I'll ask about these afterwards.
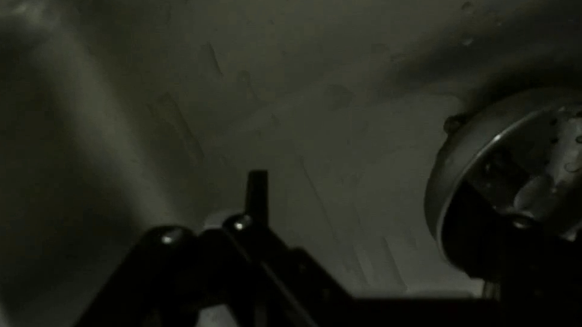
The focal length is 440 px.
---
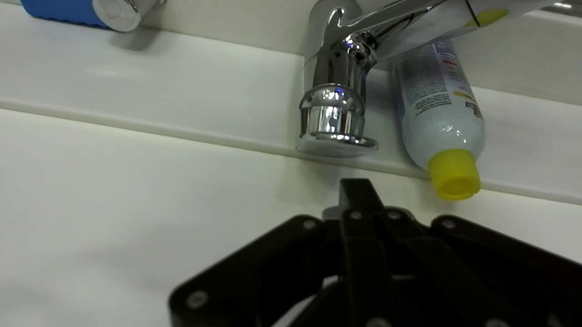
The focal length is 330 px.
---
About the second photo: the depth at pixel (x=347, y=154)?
Approx. 0.264 m.
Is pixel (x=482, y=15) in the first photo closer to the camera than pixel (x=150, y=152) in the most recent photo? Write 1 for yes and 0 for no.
1
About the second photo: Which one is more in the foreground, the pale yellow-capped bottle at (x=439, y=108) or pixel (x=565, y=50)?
The pale yellow-capped bottle at (x=439, y=108).
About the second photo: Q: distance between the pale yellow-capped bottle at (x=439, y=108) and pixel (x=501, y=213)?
Approx. 0.114 m.
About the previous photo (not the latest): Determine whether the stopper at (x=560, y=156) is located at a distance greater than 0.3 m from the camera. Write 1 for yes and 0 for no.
0
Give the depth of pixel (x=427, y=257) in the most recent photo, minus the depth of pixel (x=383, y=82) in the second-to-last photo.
-0.121 m.
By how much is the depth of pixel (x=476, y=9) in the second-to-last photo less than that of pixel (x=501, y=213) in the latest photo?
0.111 m.
